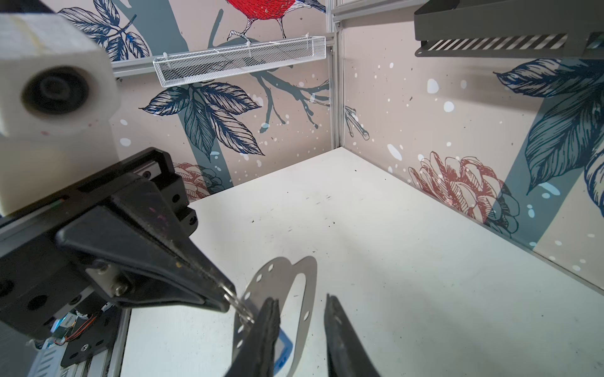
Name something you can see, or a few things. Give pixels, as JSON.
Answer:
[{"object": "blue oblong plastic tag", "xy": [284, 346]}]

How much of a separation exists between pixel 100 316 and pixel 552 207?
2.788 ft

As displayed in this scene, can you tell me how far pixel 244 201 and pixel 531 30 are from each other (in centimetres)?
62.5

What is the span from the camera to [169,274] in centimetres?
10.2

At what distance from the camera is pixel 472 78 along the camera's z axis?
437mm

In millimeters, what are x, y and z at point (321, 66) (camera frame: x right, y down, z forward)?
(70, -396, 756)

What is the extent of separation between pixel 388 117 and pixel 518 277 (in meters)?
0.463

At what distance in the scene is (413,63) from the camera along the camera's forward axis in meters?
0.536

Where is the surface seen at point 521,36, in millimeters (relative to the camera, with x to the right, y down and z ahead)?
(276, -174, 265)

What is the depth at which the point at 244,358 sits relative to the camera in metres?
0.062

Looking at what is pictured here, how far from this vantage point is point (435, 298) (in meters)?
0.357

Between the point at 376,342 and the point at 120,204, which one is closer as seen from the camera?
the point at 120,204

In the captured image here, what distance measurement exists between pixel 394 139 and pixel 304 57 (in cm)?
36.8

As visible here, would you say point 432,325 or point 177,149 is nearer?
point 432,325

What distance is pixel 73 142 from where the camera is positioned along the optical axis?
10.3cm

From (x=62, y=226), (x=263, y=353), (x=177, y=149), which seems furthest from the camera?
(x=177, y=149)

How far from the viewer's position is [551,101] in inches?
13.85

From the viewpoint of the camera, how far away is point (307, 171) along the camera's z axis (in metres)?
0.737
